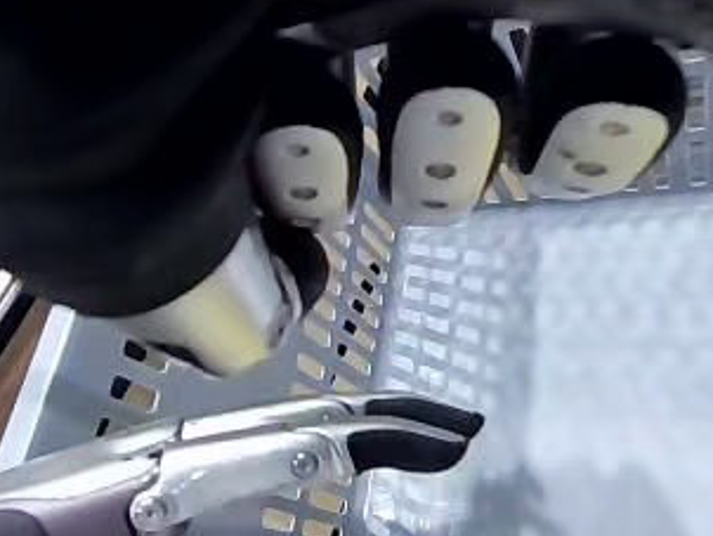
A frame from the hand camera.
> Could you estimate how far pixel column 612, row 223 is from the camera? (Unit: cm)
41.4 cm.
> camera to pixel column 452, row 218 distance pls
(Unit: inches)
Roughly 4.4 in.
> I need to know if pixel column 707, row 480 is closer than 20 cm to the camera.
No
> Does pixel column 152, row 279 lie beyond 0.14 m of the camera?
No
